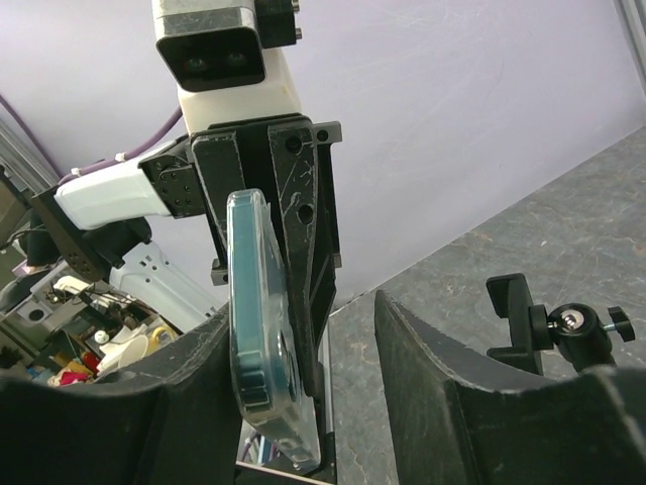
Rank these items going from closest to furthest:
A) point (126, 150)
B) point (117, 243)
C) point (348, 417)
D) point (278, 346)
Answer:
point (278, 346) → point (117, 243) → point (348, 417) → point (126, 150)

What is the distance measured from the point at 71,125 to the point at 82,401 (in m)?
0.819

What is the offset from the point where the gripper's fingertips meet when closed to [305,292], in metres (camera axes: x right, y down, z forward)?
(-0.005, 0.001, 0.028)

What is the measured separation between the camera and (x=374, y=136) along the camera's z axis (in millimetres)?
733

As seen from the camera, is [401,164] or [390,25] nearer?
[390,25]

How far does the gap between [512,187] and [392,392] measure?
76.6 cm

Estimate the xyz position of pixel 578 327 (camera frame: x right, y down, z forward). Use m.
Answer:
(0.147, 0.048, 0.223)

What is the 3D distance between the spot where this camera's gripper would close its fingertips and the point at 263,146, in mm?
86

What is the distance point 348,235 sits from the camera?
0.806 meters

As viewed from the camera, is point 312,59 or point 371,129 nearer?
point 312,59

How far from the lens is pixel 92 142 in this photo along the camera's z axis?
0.716 m

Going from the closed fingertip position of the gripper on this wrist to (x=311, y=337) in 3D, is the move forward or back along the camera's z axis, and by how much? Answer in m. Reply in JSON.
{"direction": "forward", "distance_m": 0.024}

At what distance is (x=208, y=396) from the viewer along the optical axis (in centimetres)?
8.1

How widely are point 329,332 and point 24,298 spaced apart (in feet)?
1.721

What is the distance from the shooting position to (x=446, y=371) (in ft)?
0.245

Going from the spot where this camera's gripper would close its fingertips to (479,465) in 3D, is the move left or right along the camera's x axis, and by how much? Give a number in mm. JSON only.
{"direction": "right", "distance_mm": 25}

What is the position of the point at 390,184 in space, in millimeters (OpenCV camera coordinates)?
(134, -114, 766)

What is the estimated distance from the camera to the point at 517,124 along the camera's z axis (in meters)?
0.726

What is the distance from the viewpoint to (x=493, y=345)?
1.565 ft

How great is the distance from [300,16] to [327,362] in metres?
0.574

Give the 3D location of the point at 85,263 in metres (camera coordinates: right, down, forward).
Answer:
(-0.278, 0.023, 0.461)

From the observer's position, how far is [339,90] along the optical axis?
2.303ft

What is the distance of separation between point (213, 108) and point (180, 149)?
13.3 cm

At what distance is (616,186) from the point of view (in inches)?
22.62

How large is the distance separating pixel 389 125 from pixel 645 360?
518 millimetres

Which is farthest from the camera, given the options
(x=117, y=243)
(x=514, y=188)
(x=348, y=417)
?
(x=514, y=188)

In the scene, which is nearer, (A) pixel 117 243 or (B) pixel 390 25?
(A) pixel 117 243
